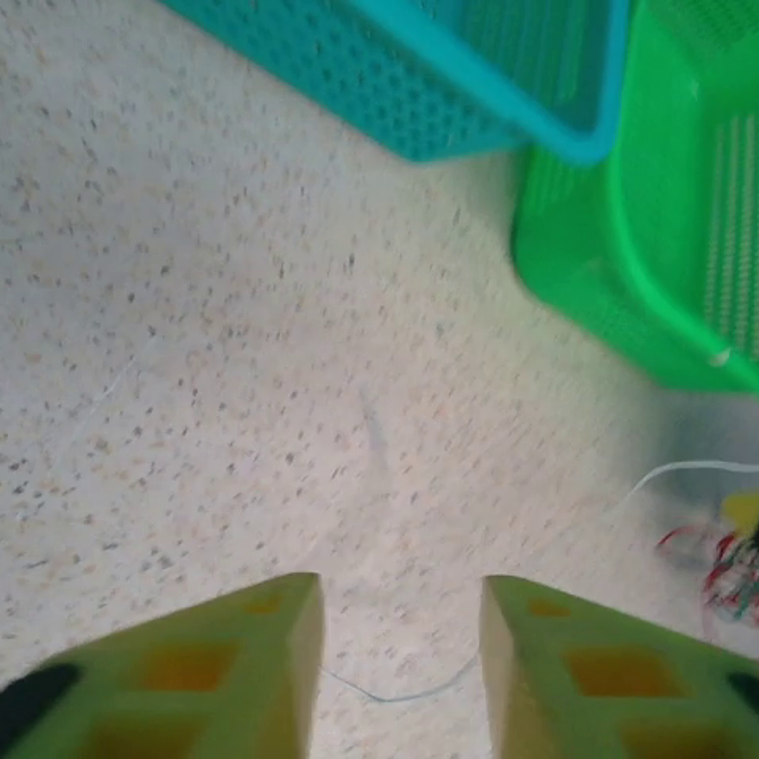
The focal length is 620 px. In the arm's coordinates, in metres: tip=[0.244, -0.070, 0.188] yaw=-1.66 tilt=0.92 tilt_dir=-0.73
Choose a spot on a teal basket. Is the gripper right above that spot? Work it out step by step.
Teal basket: pixel (563, 48)
Where the gripper would land: (114, 549)
Error right in the picture: about 0.167 m
Error up in the picture: about 0.244 m
Picture right, in the arm's axes = (cos(yaw), sin(yaw)) = (cos(-1.66), sin(-1.66)) = (-0.089, -0.996)
Picture up, in the arm's axes = (-sin(yaw), cos(yaw)) = (0.996, -0.089)
Move = error right * picture right + error up * picture up = 0.167 * (-0.089, -0.996) + 0.244 * (0.996, -0.089) = (0.228, -0.188) m
Target = tip + move = (0.244, -0.070) + (0.228, -0.188) = (0.472, -0.258) m
Length of the move = sqrt(0.228^2 + (-0.188)^2) = 0.296 m
Lined up (within 0.02 m)? 0.296 >= 0.02, so no
